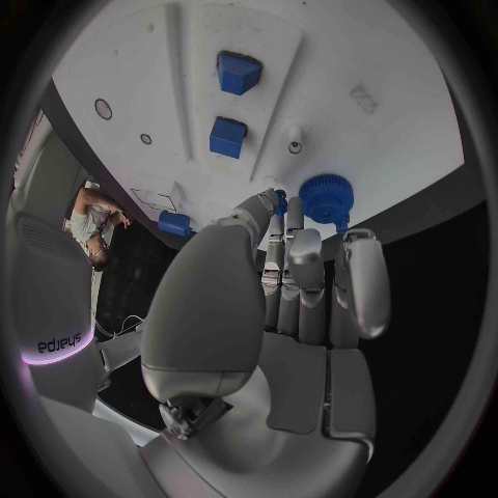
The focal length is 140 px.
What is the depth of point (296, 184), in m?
0.133
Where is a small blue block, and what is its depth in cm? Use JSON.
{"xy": [227, 137], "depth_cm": 7.7}
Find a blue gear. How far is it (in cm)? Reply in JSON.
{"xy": [326, 197], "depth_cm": 11.8}
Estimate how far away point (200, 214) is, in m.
0.240
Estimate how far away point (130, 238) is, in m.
1.345
